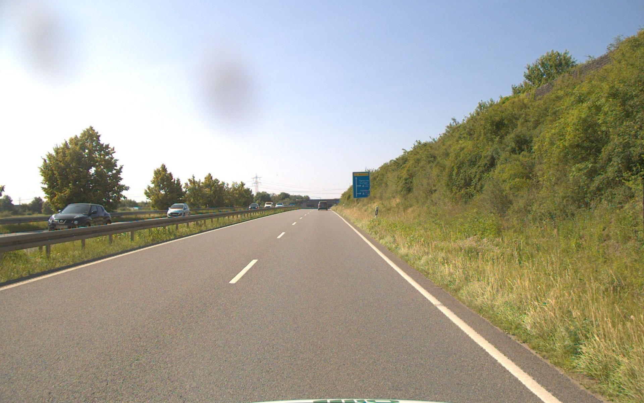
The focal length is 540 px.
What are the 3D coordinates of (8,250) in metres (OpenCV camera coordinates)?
(-6.45, 1.00, 10.94)

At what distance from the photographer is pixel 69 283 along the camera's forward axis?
9856 mm

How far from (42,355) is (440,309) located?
5056mm

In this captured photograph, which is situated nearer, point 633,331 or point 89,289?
point 633,331

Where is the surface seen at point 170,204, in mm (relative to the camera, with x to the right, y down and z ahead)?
(-22184, 765, 76547)

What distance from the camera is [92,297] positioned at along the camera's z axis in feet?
27.5

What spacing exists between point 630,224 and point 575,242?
4.45 ft

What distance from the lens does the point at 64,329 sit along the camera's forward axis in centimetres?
635

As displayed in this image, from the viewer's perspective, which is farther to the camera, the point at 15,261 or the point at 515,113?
the point at 515,113

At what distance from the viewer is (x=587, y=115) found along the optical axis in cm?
1404

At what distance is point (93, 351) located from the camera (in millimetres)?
5438

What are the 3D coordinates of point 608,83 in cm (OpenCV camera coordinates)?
(690, -268, 1328)

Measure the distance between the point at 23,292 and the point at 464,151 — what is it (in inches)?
736

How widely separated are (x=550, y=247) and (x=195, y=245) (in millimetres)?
10973

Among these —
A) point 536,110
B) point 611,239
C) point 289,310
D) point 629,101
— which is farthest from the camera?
point 536,110

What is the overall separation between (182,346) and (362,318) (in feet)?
8.19

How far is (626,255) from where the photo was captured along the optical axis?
10.3 m

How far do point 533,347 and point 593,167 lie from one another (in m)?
10.3

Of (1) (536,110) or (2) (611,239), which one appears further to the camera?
(1) (536,110)

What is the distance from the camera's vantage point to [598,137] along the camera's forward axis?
1453cm

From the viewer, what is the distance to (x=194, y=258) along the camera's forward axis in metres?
14.3

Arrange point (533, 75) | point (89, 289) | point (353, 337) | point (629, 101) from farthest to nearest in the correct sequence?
point (533, 75), point (629, 101), point (89, 289), point (353, 337)

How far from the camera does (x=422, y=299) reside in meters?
8.56
